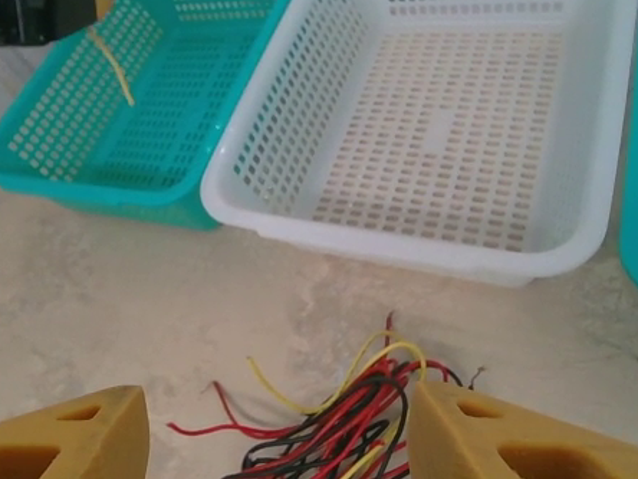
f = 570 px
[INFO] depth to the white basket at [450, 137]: 497 mm
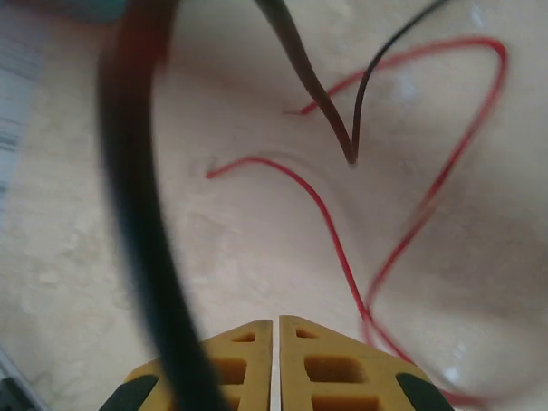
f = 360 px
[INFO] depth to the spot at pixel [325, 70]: 207 mm
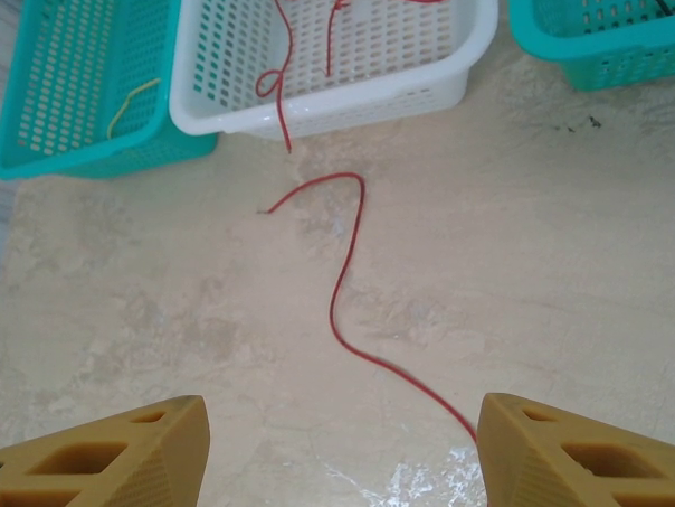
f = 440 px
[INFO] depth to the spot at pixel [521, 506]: 74 mm
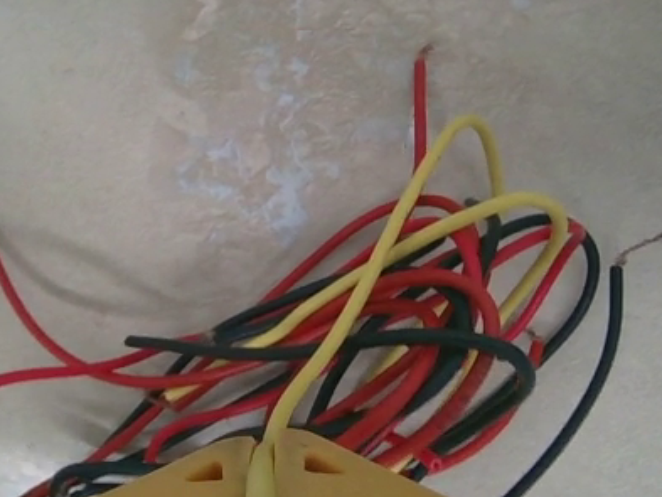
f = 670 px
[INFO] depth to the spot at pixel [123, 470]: 180 mm
